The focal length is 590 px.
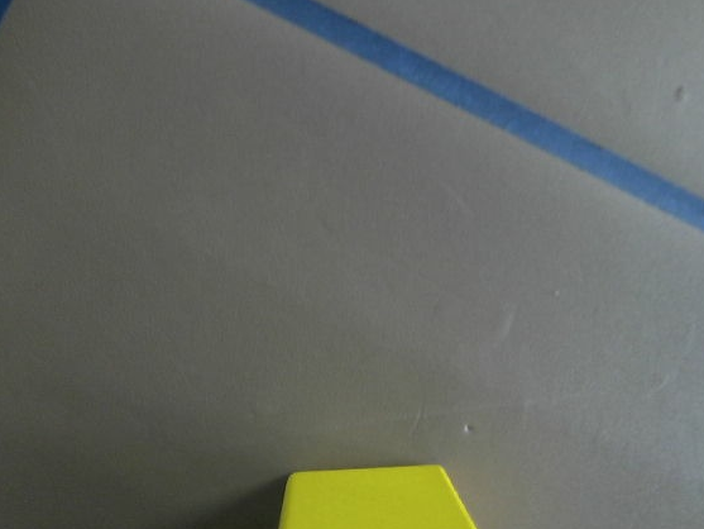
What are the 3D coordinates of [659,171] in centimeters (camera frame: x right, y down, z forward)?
(10.0, -3.0, 19.0)

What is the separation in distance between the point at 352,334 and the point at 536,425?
6.7cm

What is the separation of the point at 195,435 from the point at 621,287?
0.14 metres

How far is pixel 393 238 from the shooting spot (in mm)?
184

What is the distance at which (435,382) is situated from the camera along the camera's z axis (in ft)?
0.61

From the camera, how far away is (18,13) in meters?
0.18

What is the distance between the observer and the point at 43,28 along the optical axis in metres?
0.18

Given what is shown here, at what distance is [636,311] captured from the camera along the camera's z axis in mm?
190

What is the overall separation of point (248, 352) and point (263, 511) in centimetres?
5.0

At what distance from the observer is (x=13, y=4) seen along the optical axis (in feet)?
0.58

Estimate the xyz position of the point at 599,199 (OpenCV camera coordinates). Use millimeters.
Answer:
(80, -21, 189)

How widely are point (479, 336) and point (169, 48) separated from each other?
0.13 metres

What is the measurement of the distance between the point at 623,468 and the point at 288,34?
175 mm

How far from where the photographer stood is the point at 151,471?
7.08 inches

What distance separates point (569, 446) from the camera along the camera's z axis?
0.19 m

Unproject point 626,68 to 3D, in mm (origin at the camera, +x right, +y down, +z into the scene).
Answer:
(88, -63, 189)

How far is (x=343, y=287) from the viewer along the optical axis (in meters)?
0.18

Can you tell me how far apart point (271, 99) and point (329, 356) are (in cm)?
8.1
